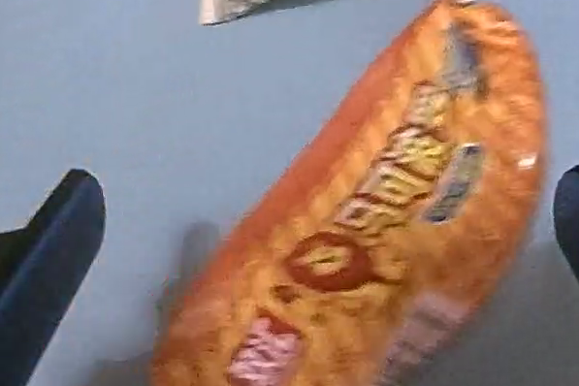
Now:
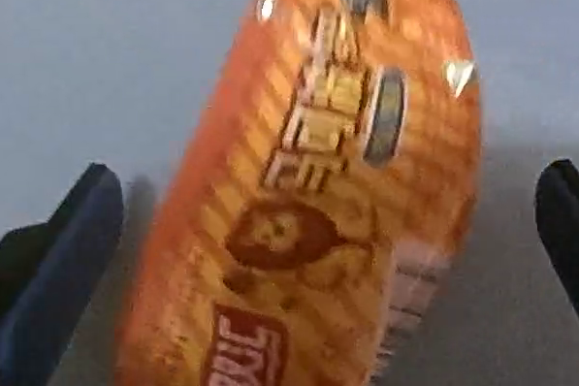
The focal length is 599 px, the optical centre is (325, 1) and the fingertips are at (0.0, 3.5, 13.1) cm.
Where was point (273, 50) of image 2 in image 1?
[374, 114]
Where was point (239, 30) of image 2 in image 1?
[349, 93]
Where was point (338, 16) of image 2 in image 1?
[436, 92]
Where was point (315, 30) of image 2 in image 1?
[414, 102]
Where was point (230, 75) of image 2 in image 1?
[331, 128]
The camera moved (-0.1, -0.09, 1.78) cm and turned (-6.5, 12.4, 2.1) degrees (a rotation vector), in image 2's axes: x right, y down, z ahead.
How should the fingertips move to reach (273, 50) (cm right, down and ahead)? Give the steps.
Same point in image 1: (374, 114)
Lens distortion: too large to triangulate
Depth ≈ 13.6 cm
Right of the camera = (x − centre x) × depth ÷ focal length = (273 − 325) × 13.6 ÷ 599 = -1.2 cm
Down from the camera = (y − centre y) × depth ÷ focal length = (50 − 1) × 13.6 ÷ 599 = 1.1 cm
Offset = (right, down, depth) − fingertips = (-1.2, 1.1, 13.6) − (0.0, 3.5, 13.1) = (-1.2, -2.4, 0.5) cm
Between the fingers? no
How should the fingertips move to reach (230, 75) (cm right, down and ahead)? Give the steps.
Same point in image 1: (331, 128)
Lens distortion: too large to triangulate
Depth ≈ 13.9 cm
Right of the camera = (x − centre x) × depth ÷ focal length = (230 − 325) × 13.9 ÷ 599 = -2.2 cm
Down from the camera = (y − centre y) × depth ÷ focal length = (75 − 1) × 13.9 ÷ 599 = 1.7 cm
Offset = (right, down, depth) − fingertips = (-2.2, 1.7, 13.9) − (0.0, 3.5, 13.1) = (-2.2, -1.8, 0.8) cm
Between the fingers? maybe
